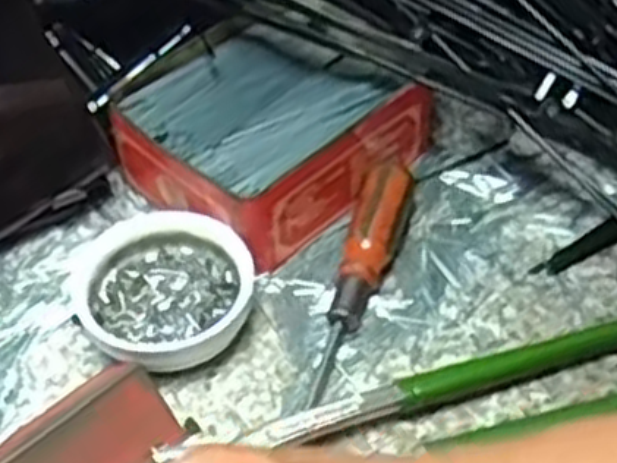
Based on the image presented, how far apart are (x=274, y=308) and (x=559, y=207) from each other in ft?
0.46

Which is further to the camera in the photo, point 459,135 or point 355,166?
point 459,135

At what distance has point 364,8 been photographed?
0.49m

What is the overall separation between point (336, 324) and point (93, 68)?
187 mm

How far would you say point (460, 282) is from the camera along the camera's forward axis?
0.45 meters

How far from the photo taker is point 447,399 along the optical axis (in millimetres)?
406

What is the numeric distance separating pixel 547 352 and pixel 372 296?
0.250 ft

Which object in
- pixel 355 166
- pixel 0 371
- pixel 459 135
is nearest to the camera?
pixel 0 371

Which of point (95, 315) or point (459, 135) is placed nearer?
point (95, 315)

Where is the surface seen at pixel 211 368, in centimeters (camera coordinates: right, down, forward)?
(-4.0, 5.6, 42.6)

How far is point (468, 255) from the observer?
0.46 m

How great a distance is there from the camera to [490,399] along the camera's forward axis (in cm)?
41.1

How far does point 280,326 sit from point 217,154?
83mm

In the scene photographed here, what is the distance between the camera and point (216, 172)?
457mm

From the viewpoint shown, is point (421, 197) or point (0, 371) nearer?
point (0, 371)

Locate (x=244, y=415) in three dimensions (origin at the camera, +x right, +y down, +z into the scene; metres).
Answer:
(-0.025, 0.073, 0.409)

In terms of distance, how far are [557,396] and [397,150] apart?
0.15m

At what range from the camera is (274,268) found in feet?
1.51

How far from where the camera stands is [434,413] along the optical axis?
1.332ft

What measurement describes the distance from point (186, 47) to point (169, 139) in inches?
2.18

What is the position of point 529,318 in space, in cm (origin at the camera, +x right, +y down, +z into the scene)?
(9.2, 3.7, 43.9)

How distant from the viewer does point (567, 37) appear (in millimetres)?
467

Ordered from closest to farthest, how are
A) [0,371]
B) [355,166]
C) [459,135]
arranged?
[0,371] → [355,166] → [459,135]
